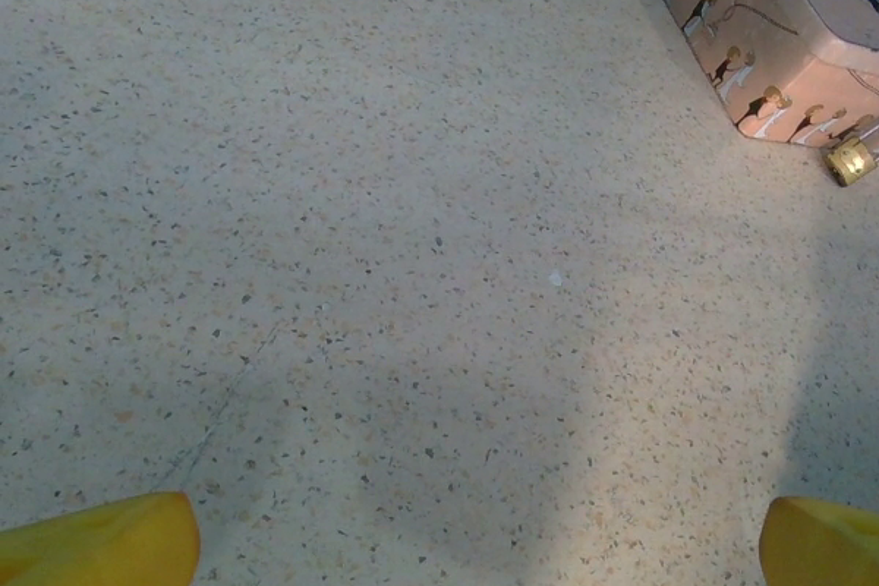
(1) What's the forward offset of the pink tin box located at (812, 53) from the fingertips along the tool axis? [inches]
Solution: Looks like 13.7 in.
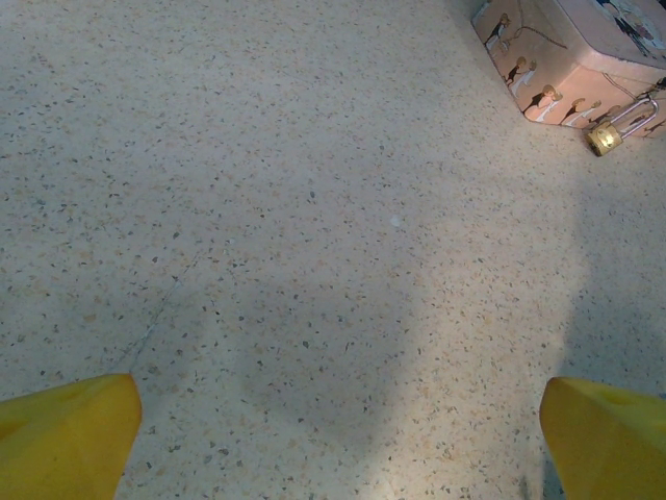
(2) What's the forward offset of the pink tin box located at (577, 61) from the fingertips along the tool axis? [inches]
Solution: Looks like 13.8 in.
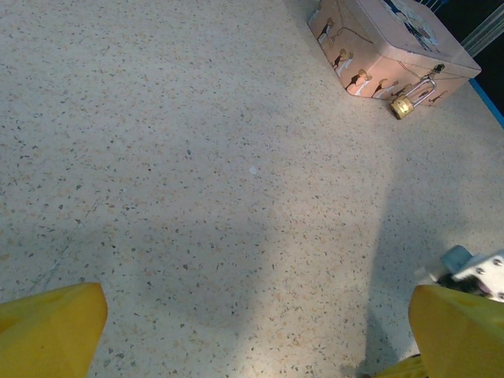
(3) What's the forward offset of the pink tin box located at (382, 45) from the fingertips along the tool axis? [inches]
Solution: Looks like 14.6 in.
